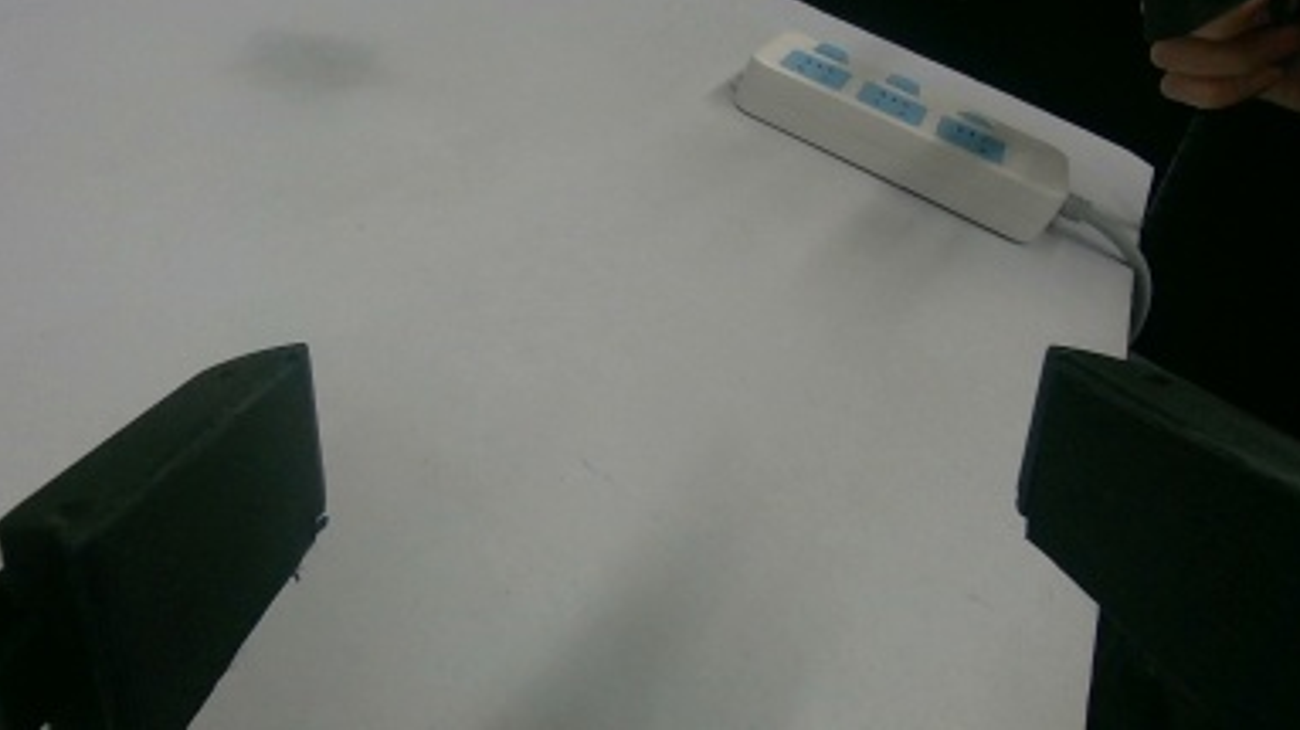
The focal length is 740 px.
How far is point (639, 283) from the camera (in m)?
0.26
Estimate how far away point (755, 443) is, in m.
0.22
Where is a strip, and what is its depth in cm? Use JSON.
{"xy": [901, 127], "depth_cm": 35.5}
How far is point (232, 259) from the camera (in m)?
0.22
